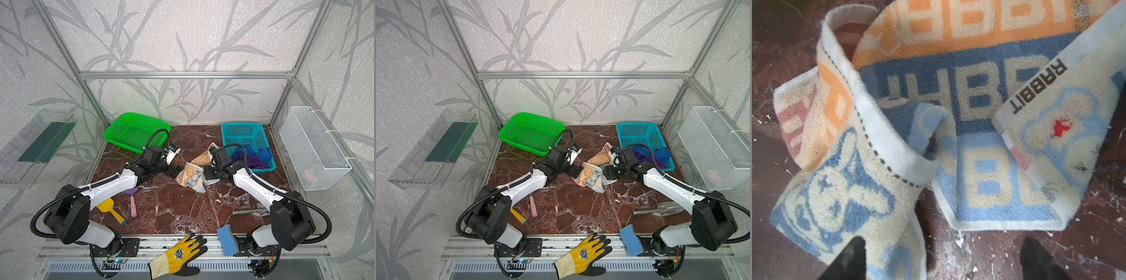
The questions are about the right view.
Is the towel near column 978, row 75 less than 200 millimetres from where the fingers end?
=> Yes
